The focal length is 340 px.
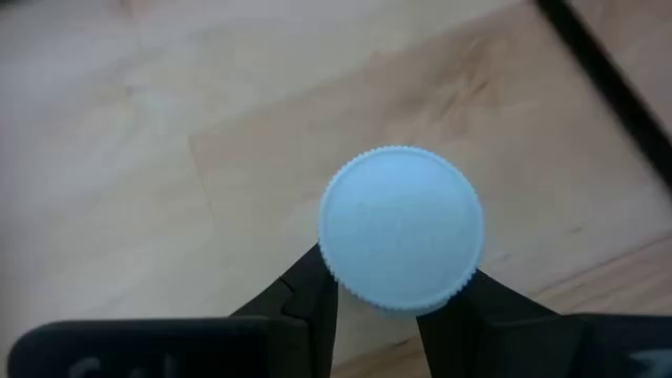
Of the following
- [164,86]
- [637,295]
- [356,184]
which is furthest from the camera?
[164,86]

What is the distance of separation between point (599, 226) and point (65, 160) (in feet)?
0.641

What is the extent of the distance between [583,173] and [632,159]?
0.019 metres

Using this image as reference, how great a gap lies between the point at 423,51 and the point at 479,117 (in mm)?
34

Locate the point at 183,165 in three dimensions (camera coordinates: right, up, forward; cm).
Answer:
(-5.8, 1.0, 12.7)

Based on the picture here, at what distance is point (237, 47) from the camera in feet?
0.454

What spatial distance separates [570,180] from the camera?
11.8 centimetres

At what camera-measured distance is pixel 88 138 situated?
0.131 metres

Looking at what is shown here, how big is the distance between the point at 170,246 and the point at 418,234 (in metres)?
0.095

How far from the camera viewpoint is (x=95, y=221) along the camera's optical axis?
4.83 inches

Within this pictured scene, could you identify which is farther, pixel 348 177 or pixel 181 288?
pixel 181 288

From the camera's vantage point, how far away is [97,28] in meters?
0.145

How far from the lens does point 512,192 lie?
0.387ft

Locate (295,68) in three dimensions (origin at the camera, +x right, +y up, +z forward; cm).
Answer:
(-1.7, 4.9, 13.5)

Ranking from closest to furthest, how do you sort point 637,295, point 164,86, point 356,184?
1. point 356,184
2. point 637,295
3. point 164,86

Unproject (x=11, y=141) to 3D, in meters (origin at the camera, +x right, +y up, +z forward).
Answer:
(-0.129, 0.020, 0.133)

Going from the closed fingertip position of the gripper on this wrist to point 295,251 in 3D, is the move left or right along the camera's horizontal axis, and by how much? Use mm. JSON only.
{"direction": "left", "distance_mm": 25}

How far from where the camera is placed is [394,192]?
0.203 feet

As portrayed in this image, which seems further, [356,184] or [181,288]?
[181,288]

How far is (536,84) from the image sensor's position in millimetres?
128

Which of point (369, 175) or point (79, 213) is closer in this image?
point (369, 175)

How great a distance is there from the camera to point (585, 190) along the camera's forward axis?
0.117 metres

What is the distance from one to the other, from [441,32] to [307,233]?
0.096m

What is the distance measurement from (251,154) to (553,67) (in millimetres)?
120

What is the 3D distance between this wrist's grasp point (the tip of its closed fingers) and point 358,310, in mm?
20

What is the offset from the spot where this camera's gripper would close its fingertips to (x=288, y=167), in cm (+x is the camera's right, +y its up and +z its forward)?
(-2.9, 2.8, 1.5)

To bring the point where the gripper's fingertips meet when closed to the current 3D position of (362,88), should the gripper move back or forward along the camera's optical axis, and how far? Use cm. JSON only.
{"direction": "forward", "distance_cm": 2.1}
